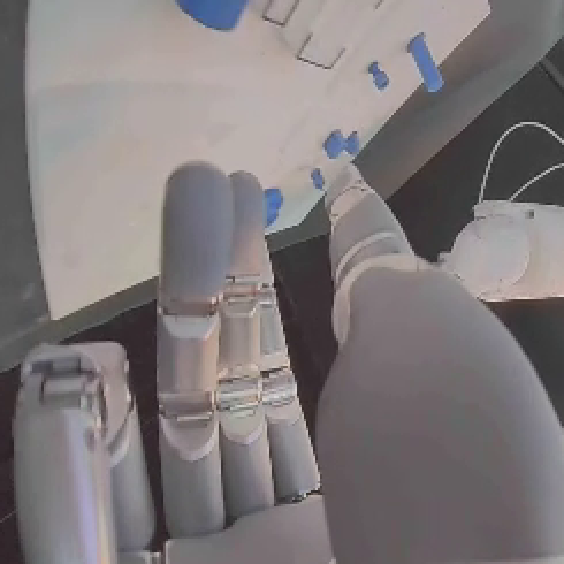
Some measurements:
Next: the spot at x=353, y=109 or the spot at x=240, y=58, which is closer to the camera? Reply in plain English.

The spot at x=240, y=58, by the look of it.

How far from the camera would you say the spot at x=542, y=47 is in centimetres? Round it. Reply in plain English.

Roughly 40 centimeters.

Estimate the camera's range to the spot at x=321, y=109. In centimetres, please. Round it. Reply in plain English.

Approximately 28 centimeters.

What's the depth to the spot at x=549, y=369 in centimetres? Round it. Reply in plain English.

Approximately 78 centimeters.

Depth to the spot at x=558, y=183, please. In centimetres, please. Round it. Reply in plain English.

Roughly 53 centimeters from the viewpoint.

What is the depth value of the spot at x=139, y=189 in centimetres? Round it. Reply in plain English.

Roughly 23 centimeters from the viewpoint.

